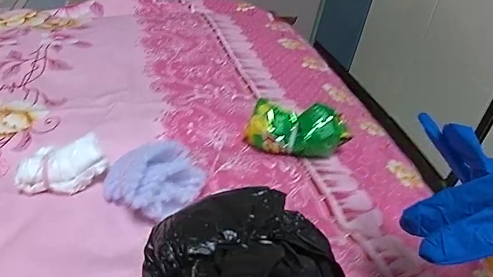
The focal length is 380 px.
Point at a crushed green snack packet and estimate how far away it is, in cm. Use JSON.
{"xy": [294, 129], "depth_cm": 37.4}
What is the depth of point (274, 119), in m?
0.378
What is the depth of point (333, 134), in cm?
36.7
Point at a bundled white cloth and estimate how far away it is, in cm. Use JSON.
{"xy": [62, 169], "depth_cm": 28.9}
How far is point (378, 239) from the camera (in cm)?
31.7
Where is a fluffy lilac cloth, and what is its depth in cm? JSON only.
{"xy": [153, 178], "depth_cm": 27.2}
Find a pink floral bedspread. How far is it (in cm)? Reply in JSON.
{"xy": [28, 258], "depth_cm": 24.7}
